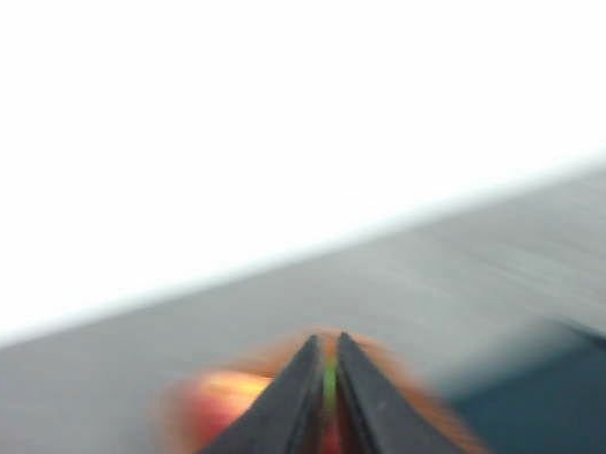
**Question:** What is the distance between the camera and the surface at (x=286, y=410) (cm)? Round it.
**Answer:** Approximately 9 cm.

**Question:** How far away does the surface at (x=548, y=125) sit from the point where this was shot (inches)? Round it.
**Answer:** Approximately 36 in.

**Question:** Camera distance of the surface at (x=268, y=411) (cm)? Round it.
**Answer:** Approximately 9 cm.

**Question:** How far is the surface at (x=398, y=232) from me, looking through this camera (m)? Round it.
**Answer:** Approximately 0.82 m.

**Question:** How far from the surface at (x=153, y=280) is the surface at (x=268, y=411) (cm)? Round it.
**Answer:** Approximately 69 cm.

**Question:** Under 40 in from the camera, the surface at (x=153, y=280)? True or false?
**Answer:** True.

